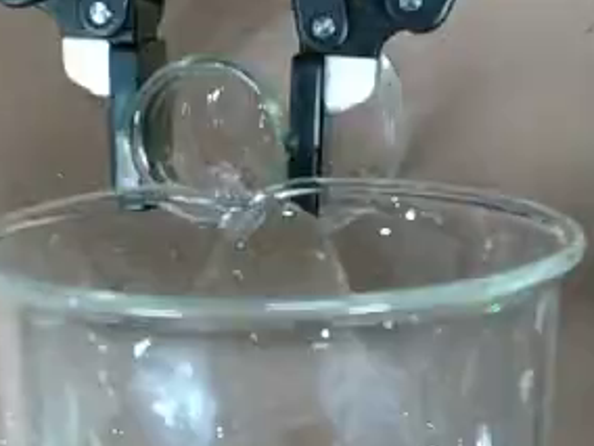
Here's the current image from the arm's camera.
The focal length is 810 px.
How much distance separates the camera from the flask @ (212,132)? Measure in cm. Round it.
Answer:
33
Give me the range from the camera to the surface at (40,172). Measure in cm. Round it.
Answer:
35
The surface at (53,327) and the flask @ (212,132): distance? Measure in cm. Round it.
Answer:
18
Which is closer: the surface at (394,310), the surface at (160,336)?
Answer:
surface at (160,336)
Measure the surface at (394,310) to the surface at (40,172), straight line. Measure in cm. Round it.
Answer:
21
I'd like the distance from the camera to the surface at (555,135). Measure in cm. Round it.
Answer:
35
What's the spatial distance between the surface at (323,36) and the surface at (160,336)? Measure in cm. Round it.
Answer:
7
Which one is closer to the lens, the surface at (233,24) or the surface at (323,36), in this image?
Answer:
surface at (323,36)
